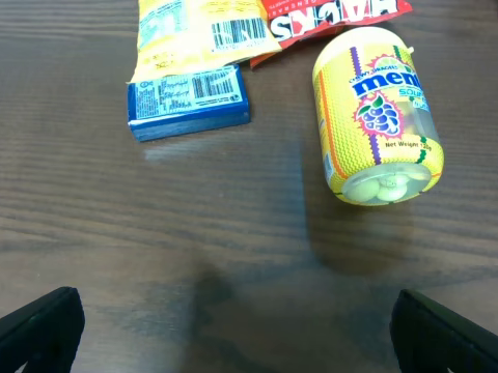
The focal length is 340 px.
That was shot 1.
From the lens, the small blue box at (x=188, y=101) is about 21.4 centimeters away.
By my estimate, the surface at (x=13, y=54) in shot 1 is 27.8 centimeters from the camera.
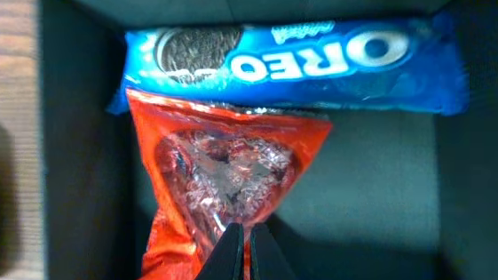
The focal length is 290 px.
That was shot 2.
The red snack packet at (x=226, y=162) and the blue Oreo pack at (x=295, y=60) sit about 6.1 centimeters from each other.
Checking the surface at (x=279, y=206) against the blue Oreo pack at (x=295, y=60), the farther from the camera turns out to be the surface at (x=279, y=206).
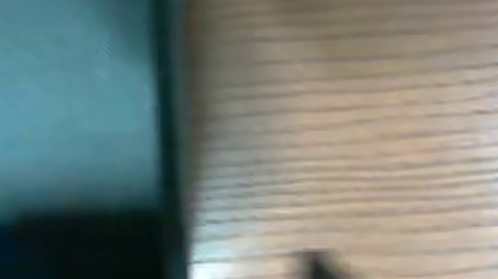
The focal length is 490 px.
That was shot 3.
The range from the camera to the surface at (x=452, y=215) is 17.3 centimeters.
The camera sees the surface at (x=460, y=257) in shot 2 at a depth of 15.7 centimeters.
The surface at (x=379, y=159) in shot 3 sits 15.7 centimeters from the camera.
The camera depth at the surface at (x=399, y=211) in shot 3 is 16.8 centimeters.
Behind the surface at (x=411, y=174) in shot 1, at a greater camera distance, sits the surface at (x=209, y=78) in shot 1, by 6.4 centimeters.
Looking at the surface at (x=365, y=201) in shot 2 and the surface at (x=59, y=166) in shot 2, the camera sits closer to the surface at (x=59, y=166) in shot 2.
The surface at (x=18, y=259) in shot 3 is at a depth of 14.4 centimeters.
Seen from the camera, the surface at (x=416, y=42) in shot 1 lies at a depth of 26.4 centimeters.
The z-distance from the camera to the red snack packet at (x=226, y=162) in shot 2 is 13.9 centimeters.
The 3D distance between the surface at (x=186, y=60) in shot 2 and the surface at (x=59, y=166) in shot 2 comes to 7.5 centimeters.
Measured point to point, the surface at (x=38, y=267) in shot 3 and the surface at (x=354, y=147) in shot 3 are 10.4 centimeters apart.
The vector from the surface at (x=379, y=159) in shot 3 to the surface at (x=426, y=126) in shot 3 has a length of 1.7 centimeters.
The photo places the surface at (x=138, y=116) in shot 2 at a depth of 15.1 centimeters.
